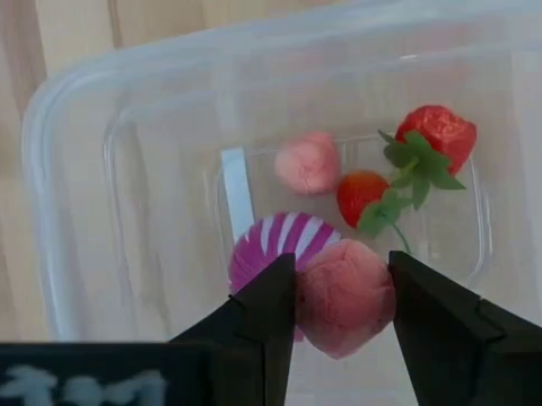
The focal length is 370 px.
Quick one: depth of the purple striped ball at (x=271, y=245)? Answer in centimeters.
Answer:
About 14.3 cm.
How far is the spot at pixel (x=114, y=27) from where the picture was taken? Answer in centimeters.
Answer:
About 20.1 cm.
distance from camera to the spot at pixel (x=461, y=155)? Answer in centimeters.
Answer:
About 13.9 cm.
Hey, which is nearer the camera, the spot at pixel (x=157, y=50) or the spot at pixel (x=521, y=44)?
Answer:
The spot at pixel (x=157, y=50).
Tell me how far into the scene the spot at pixel (x=407, y=56) sits, measured from the camera. Answer in centimeters.
Answer:
About 16.5 cm.
What distance separates the spot at pixel (x=46, y=112) from the camera? Answer in centimeters.
Answer:
About 11.1 cm.
How far away from the viewer does the spot at pixel (x=90, y=340) sit? Answer in centimeters.
Answer:
About 21.4 cm.
